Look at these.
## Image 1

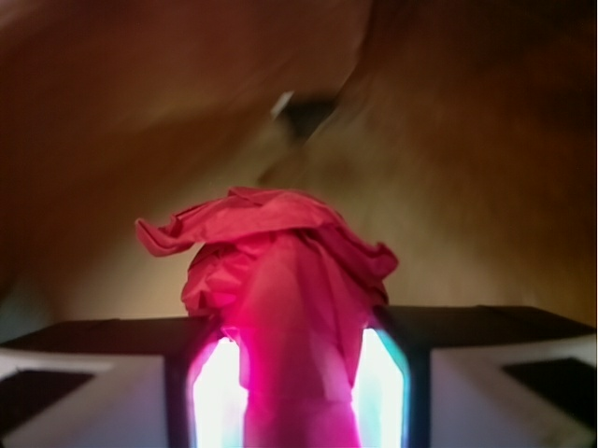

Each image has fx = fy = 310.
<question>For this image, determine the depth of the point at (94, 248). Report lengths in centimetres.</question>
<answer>12.8 cm</answer>
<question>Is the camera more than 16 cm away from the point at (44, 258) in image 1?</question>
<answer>nope</answer>
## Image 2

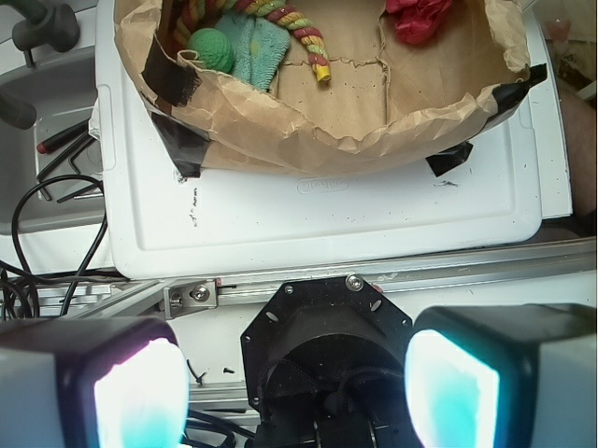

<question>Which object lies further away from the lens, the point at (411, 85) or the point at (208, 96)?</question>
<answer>the point at (411, 85)</answer>
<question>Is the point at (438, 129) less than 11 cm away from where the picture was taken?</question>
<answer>nope</answer>
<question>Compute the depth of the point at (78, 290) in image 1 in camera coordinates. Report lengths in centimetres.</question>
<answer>12.7 cm</answer>
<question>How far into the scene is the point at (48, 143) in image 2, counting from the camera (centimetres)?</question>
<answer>32.6 cm</answer>
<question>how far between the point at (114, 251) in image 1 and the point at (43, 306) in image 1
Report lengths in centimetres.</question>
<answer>3.6 cm</answer>
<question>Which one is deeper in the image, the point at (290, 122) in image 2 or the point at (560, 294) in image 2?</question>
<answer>the point at (560, 294) in image 2</answer>
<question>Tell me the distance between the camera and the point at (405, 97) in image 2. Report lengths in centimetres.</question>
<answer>28.5 cm</answer>
